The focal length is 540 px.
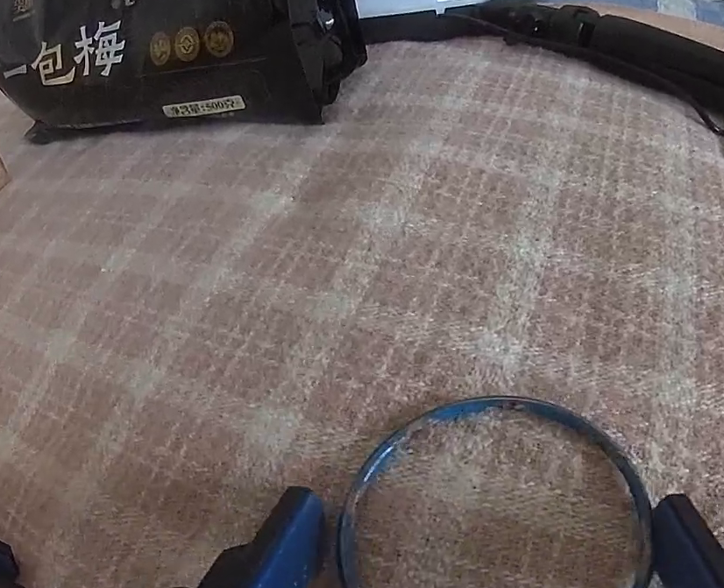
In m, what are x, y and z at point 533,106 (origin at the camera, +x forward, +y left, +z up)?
(0.221, -0.072, 0.085)

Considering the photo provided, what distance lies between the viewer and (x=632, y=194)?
174 mm

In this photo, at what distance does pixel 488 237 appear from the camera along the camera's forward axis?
0.554 ft

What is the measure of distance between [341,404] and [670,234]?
4.74 inches

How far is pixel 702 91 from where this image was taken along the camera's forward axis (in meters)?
0.208

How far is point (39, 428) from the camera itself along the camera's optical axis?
0.495 ft

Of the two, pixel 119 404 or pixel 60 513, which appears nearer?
pixel 60 513

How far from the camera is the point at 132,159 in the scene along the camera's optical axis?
0.819 ft

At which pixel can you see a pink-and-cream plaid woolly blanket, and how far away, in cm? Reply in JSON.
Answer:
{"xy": [564, 270], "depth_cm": 15.5}

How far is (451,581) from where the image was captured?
101mm

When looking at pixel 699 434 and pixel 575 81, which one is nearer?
pixel 699 434

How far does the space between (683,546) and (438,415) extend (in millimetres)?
66

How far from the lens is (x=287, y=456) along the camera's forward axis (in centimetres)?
12.9

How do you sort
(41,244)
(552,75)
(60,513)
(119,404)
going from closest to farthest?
(60,513) → (119,404) → (41,244) → (552,75)

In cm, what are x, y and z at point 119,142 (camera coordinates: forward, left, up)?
(26.9, 13.7, 8.4)

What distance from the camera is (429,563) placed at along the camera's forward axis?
10.5cm

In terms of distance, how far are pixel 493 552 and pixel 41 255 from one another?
219 millimetres

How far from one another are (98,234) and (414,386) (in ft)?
0.514

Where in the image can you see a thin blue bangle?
(494, 541)
